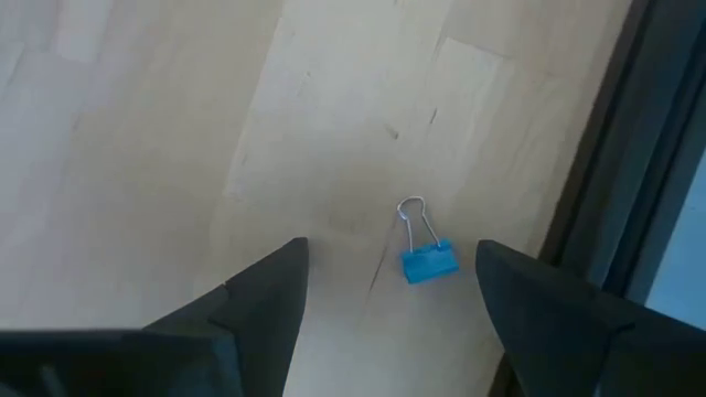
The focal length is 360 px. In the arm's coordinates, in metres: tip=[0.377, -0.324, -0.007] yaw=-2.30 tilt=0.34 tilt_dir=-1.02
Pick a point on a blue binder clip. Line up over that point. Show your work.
Blue binder clip: at (425, 259)
Where the gripper would land: (385, 257)
Error right in the picture ~ 0.010 m
Error up in the picture ~ 0.001 m
Picture right, in the arm's axes = (cos(yaw), sin(yaw)) = (cos(-2.30), sin(-2.30)) = (-0.666, -0.746)
Picture up, in the arm's axes = (-sin(yaw), cos(yaw)) = (0.746, -0.666)
Move = error right * picture right + error up * picture up = 0.010 * (-0.666, -0.746) + 0.001 * (0.746, -0.666) = (-0.006, -0.008) m
New position = tip + move = (0.377, -0.324) + (-0.006, -0.008) = (0.371, -0.332) m
Distance to move = sqrt((-0.006)**2 + (-0.008)**2) = 0.010 m
Lined up before the move (within 0.02 m)? 0.010 < 0.02, so yes
